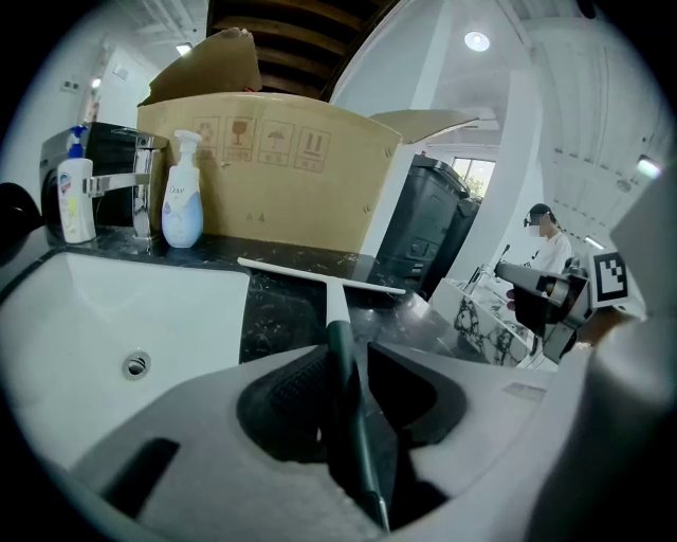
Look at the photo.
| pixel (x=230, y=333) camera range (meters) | 0.126 |
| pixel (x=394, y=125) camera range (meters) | 0.293 |
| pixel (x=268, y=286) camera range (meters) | 0.197 |
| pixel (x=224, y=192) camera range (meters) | 0.226 |
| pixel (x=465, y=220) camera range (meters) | 1.095 |
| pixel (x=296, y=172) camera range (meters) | 0.244 |
